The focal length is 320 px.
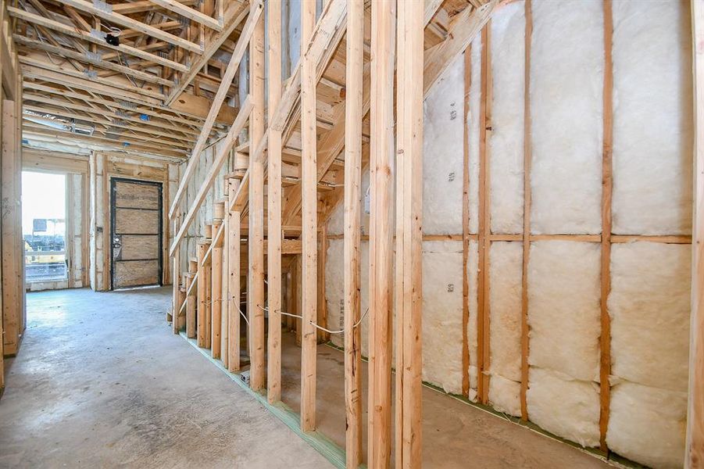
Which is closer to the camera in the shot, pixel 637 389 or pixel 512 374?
pixel 637 389

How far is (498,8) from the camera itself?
2516 millimetres

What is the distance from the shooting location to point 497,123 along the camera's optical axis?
253 cm

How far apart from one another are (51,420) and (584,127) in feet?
14.4

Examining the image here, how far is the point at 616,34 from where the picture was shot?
6.60 feet

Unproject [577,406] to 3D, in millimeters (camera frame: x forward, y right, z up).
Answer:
(2174, 1544, -1182)

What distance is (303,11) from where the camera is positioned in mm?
2293

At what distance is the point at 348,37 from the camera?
1.89 meters

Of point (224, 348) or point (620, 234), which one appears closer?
point (620, 234)

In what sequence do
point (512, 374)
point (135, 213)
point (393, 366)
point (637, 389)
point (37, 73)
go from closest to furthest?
1. point (637, 389)
2. point (512, 374)
3. point (393, 366)
4. point (37, 73)
5. point (135, 213)

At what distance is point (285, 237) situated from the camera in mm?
3801

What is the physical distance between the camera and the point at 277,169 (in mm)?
2594

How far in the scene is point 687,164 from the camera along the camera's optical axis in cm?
177

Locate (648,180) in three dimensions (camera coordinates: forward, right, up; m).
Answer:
(1.90, 1.78, 0.32)

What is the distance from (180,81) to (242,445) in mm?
4605

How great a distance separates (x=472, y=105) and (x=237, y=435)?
3125 mm

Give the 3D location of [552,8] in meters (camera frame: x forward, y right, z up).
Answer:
(2.27, 1.43, 1.62)

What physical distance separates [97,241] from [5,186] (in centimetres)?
472

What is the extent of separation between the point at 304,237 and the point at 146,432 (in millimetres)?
1790

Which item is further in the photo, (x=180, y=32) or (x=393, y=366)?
(x=180, y=32)

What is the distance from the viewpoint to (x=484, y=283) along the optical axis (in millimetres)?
2594

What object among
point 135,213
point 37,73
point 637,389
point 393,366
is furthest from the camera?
point 135,213

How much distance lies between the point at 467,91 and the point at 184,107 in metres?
4.00
